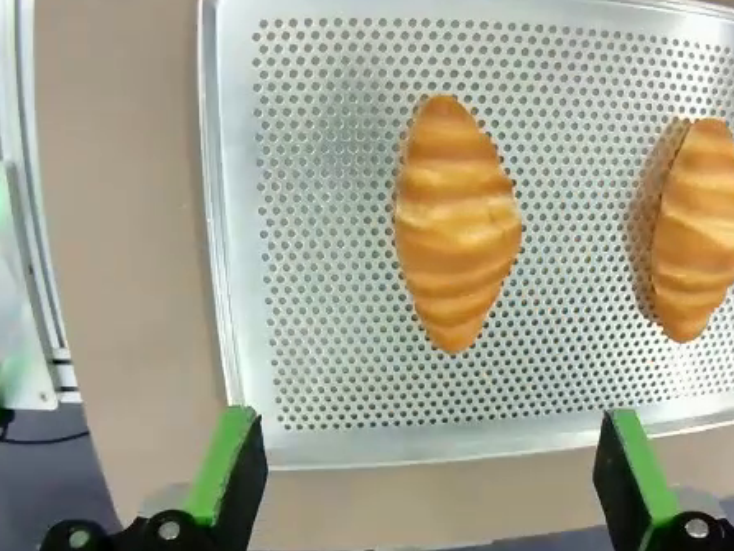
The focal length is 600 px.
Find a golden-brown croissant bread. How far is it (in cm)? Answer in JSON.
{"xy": [456, 221], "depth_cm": 30.2}
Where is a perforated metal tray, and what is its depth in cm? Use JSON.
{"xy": [578, 76], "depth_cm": 33.2}
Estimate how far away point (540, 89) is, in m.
0.33
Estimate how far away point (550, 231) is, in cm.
36.0
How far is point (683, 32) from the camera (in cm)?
33.0
